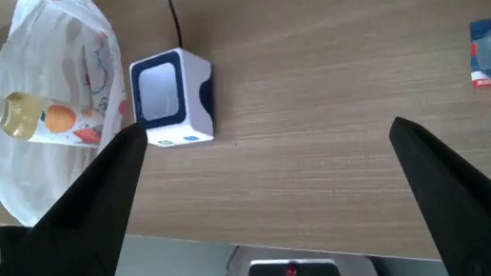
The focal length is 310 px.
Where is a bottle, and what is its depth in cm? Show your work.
Location: (38, 119)
Edge pixels: (32, 141), (41, 97)
Span in pixels = sqrt((41 - 32)^2 + (141 - 97)^2) = 45 px
Real span: about 6.2 cm
Depth = focal length * real span / span in pixels = 310 * 6.2 / 45 = 42.7 cm
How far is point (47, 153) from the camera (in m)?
0.520
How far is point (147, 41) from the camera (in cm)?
52.3
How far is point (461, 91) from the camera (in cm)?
30.0
